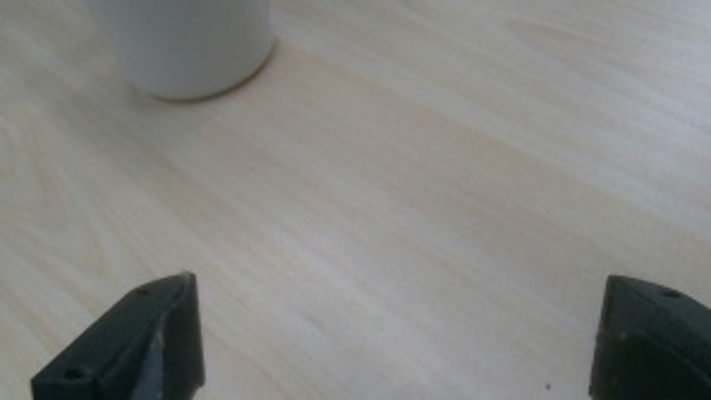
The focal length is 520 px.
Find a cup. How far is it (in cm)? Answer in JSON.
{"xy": [180, 34], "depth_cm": 19.6}
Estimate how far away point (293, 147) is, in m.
0.202
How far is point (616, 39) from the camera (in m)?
0.214
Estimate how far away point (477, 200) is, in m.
0.177
